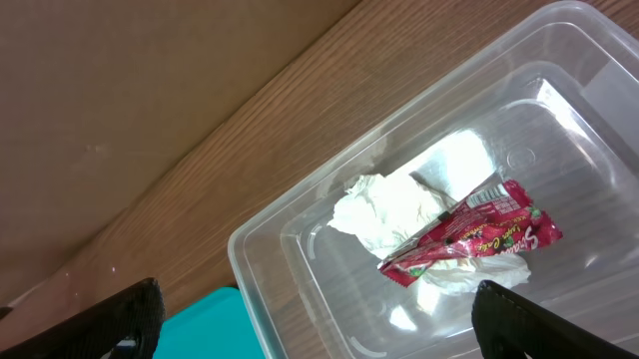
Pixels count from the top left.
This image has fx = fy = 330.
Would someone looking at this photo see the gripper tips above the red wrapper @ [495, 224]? no
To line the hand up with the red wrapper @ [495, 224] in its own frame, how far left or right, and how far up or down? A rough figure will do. right: 14 centimeters, down: 6 centimeters
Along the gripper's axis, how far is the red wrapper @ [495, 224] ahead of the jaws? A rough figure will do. 14 centimeters
